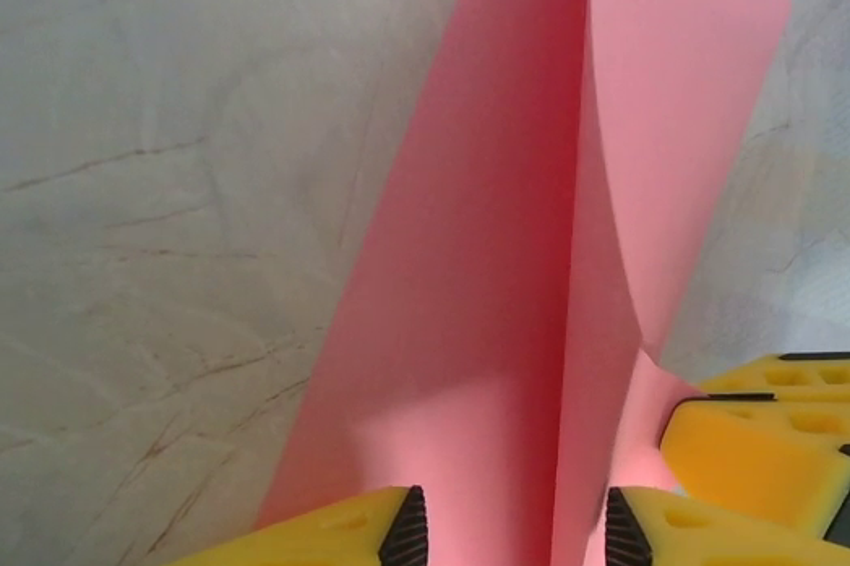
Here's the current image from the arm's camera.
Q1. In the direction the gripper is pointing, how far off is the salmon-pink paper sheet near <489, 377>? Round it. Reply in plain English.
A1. The along-axis distance from the fingertips to the salmon-pink paper sheet near <489, 377> works out to 1 in.

